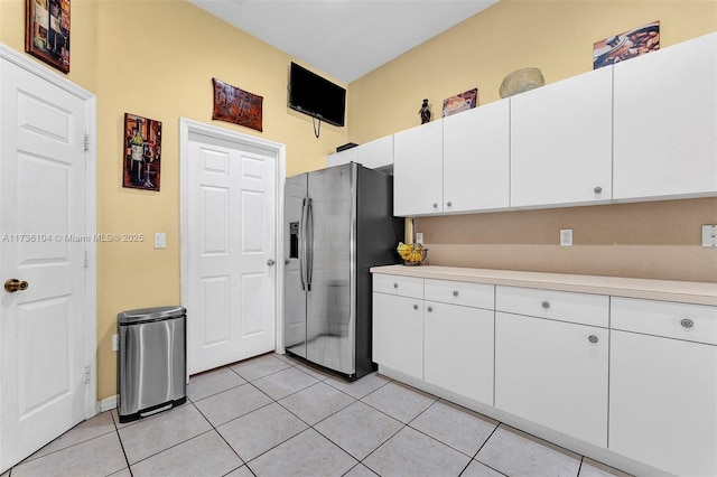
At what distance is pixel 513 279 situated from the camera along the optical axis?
183 centimetres

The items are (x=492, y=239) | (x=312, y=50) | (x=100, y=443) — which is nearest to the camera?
(x=100, y=443)

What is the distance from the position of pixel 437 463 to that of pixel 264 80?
3489 mm

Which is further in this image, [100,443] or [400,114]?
[400,114]

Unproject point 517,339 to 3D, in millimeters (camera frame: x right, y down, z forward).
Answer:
(967, 619, 1811)

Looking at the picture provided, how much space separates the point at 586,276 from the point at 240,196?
2.91m

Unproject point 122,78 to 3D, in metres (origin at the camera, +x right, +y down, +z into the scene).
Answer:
(-1.75, -1.19, 2.21)

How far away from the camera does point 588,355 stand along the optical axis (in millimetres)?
1566

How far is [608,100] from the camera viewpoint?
172 centimetres

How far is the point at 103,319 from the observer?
82.5 inches

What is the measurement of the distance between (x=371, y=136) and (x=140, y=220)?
2.48 m

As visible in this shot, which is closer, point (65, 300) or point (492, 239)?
point (65, 300)

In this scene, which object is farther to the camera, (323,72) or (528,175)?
(323,72)

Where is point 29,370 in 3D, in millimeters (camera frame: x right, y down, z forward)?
(-1840, 737, 1660)

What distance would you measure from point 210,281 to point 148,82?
1693mm

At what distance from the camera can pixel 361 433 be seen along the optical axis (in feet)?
6.02

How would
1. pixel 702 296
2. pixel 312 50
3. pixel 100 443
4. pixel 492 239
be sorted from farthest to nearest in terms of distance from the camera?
1. pixel 312 50
2. pixel 492 239
3. pixel 100 443
4. pixel 702 296

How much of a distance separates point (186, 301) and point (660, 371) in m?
3.09

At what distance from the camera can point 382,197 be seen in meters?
2.79

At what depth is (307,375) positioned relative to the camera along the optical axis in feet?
8.69

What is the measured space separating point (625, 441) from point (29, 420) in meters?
3.13

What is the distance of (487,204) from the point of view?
2.21 metres

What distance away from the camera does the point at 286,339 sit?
10.3 feet
